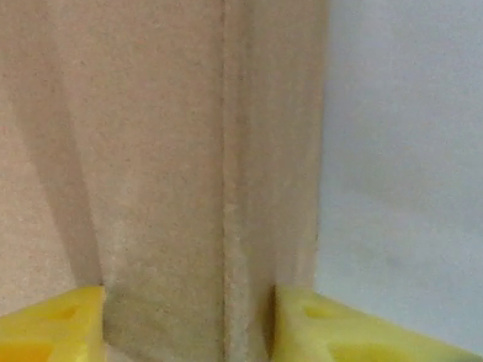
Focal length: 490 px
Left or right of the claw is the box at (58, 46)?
In the photo, the box at (58, 46) is found to the left of the gripper.
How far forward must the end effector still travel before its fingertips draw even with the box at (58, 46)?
In the gripper's forward direction, the gap from the tips to the box at (58, 46) measures 12 mm.
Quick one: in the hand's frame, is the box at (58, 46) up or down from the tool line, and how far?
The vertical component of the box at (58, 46)'s offset from the gripper axis, in the wrist image, is 49 mm up.
